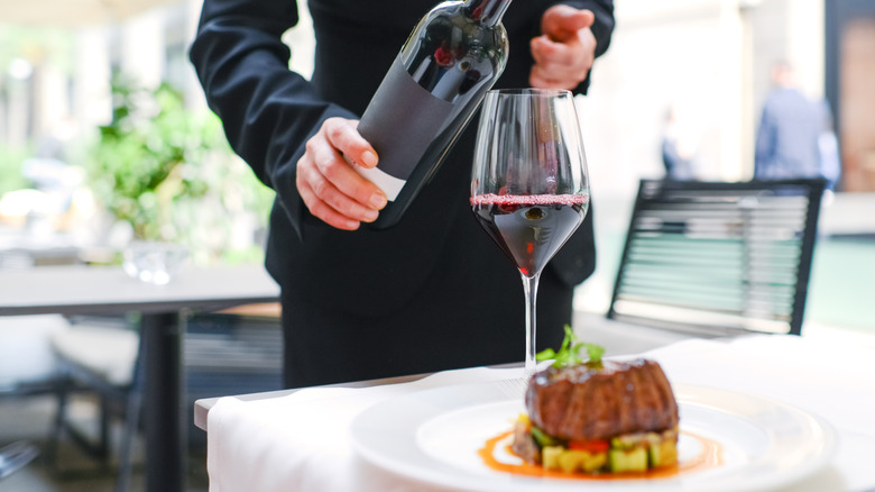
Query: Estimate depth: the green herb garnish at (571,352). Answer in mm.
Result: 838 millimeters
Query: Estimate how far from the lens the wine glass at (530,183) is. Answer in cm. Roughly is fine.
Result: 98 centimeters
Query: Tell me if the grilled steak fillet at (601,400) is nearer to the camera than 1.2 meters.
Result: yes
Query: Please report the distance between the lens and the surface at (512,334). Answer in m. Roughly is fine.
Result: 1.44 meters
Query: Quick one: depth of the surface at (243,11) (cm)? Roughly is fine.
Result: 141 centimeters
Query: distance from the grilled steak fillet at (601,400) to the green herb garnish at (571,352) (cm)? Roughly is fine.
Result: 7 centimeters
